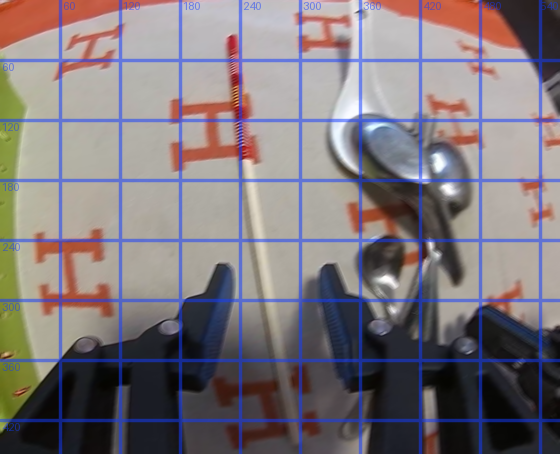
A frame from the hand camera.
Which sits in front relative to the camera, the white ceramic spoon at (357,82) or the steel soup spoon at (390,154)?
That would be the steel soup spoon.
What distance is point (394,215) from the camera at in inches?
That's 6 inches.
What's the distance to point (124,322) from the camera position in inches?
Looks like 5 inches.
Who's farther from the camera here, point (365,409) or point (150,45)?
Point (150,45), by depth.
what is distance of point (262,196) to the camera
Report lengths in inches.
The camera is 6 inches from point (262,196).
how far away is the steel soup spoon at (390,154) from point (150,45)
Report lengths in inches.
roughly 6 inches
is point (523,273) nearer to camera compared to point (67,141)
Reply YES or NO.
NO
